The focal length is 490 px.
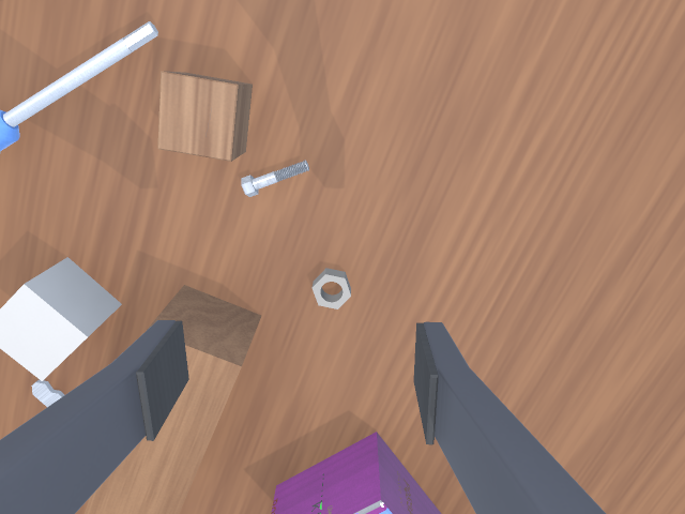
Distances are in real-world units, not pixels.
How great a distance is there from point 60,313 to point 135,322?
0.109 ft

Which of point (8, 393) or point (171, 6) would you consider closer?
point (171, 6)

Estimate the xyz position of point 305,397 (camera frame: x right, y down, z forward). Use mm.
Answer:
(-15, 59, 206)

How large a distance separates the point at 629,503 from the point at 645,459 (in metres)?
0.03

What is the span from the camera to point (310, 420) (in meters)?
0.21

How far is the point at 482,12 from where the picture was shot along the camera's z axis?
156 mm

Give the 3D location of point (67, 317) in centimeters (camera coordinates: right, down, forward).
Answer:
(-9.3, 2.0, 16.7)

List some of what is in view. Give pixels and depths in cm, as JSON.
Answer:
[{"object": "nut", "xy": [332, 299], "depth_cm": 18.6}, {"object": "block", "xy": [203, 115], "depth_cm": 14.7}, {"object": "bolt", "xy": [271, 178], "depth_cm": 17.0}, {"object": "screwdriver", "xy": [71, 81], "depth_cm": 15.7}]

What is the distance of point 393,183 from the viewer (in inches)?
6.89

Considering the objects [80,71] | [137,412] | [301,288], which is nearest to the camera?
[137,412]

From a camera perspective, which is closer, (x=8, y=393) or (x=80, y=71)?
(x=80, y=71)

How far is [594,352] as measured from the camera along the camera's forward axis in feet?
0.64

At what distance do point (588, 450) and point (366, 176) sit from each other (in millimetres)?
152

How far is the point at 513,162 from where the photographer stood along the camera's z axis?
172 millimetres

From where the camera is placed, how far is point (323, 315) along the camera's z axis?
0.633 ft

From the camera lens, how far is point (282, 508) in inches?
8.08

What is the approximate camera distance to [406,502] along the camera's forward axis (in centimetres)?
19.5
